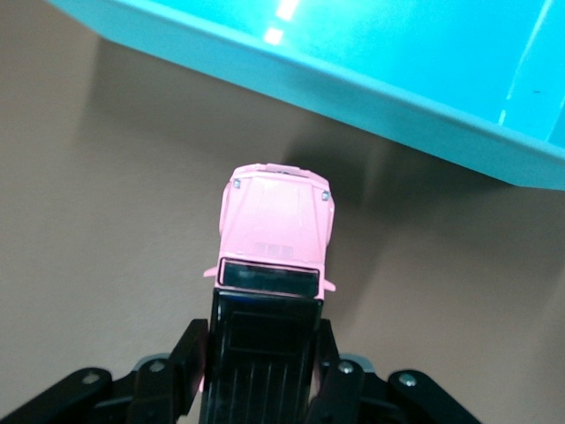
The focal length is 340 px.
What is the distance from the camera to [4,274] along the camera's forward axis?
0.689ft

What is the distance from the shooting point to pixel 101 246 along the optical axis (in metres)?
0.208

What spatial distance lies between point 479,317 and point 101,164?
24.7 cm

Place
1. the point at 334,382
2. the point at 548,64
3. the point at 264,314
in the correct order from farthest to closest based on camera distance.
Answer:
the point at 548,64
the point at 264,314
the point at 334,382

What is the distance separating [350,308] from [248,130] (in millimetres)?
123

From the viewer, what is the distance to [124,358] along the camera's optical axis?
0.691ft

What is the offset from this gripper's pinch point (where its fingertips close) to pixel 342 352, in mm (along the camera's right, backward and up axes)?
(46, -44, -25)

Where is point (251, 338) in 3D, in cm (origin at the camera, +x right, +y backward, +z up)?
(-1.4, -13.9, -5.1)

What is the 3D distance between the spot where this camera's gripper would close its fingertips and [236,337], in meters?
0.028

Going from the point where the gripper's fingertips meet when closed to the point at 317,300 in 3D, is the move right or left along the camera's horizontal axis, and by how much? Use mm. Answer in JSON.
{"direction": "right", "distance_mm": 24}

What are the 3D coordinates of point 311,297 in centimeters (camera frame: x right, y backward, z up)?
(1.1, -14.0, -3.4)

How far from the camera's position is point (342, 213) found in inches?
8.04

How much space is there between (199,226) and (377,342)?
129mm

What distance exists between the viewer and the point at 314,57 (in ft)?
0.656

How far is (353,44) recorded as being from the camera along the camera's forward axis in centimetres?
19.9

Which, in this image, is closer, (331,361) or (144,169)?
(331,361)

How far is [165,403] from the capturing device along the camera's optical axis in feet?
0.303

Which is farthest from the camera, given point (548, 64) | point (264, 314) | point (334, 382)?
point (548, 64)

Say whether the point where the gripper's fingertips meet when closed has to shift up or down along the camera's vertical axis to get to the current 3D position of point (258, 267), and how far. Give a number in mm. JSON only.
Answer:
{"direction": "up", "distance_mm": 38}

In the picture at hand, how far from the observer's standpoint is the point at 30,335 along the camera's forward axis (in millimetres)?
211

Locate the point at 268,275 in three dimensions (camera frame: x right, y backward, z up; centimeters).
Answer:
(-0.7, -14.1, -2.5)

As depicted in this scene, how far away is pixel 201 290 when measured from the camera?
208 mm

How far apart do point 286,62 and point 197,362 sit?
0.394 ft

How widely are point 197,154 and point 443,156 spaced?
0.469 feet

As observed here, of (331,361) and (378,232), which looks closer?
(331,361)

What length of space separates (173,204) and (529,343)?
231mm
